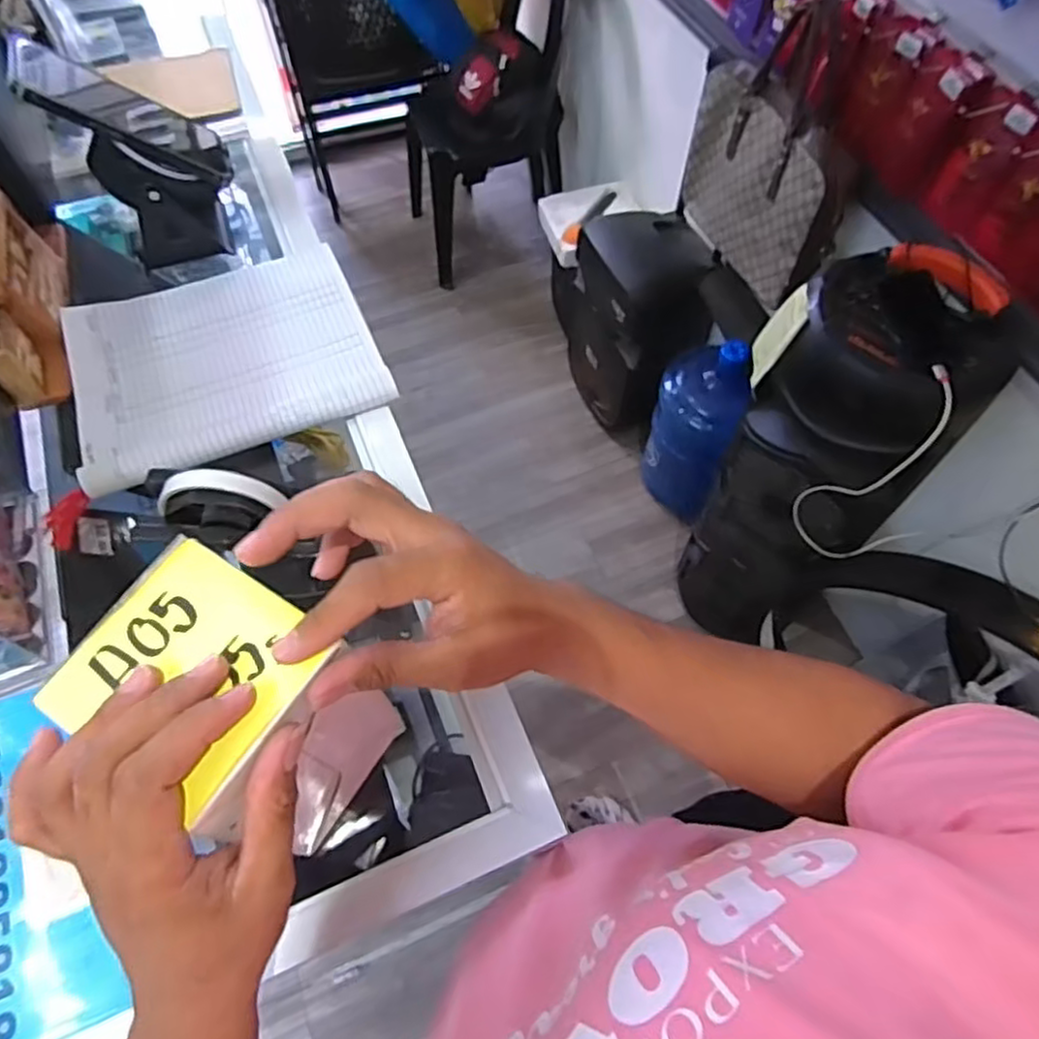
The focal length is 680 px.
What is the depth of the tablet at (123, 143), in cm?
60.6
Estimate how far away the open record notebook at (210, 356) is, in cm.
59.2
